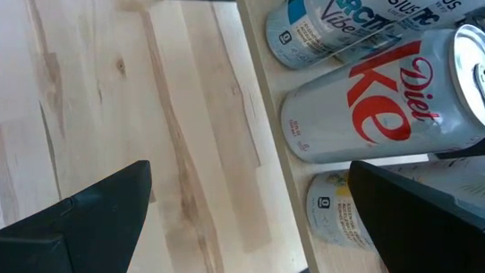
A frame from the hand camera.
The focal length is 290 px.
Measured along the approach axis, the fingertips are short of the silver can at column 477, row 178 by 21 mm.
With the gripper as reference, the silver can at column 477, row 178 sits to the right.
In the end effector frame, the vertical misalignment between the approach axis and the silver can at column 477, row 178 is 14 mm down.
